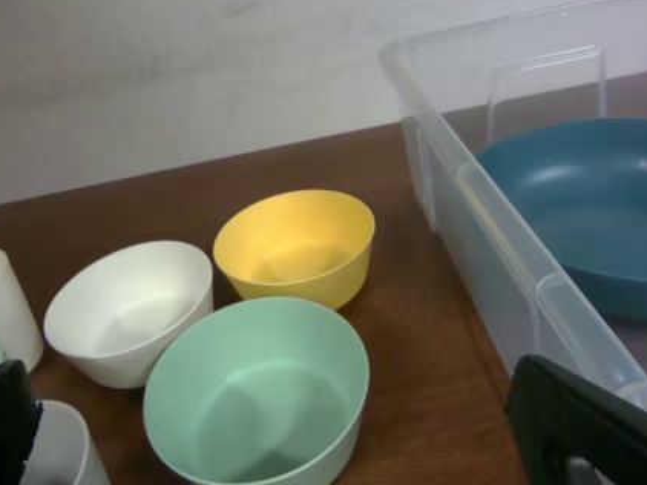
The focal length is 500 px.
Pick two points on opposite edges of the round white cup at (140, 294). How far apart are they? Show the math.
Actual size ~ 11.5 cm
Opposite edges: (77, 364), (187, 244)
Size in the image = sqrt((187 - 77)**2 + (364 - 244)**2) = 163 px
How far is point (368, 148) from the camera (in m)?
0.57
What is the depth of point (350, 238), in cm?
39.6
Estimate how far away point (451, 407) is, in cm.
27.3
